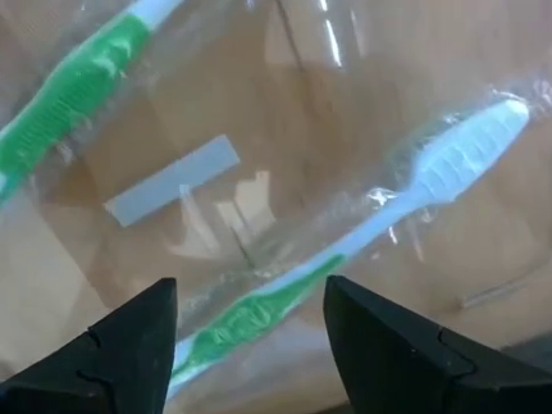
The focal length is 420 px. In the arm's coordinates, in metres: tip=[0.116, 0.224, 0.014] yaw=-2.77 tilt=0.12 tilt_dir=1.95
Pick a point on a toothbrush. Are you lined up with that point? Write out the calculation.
Toothbrush: at (78, 87)
Spot straight below the gripper: (255, 255)
Error right in the image ≈ -0.043 m
Error up in the image ≈ 0.051 m
Image right, in the arm's axes = (cos(yaw), sin(yaw)) = (cos(-2.77), sin(-2.77)) = (-0.932, -0.363)
Image up, in the arm's axes = (-sin(yaw), cos(yaw)) = (0.363, -0.932)
Move = error right × image right + error up × image up = -0.043 × (-0.932, -0.363) + 0.051 × (0.363, -0.932) = (0.059, -0.032) m
Goal = tip + move = (0.116, 0.224) + (0.059, -0.032) = (0.175, 0.192) m
Distance to move = √(0.059² + (-0.032)²) = 0.067 m
Lined up (within 0.02 m)? 0.067 ≥ 0.02, so no
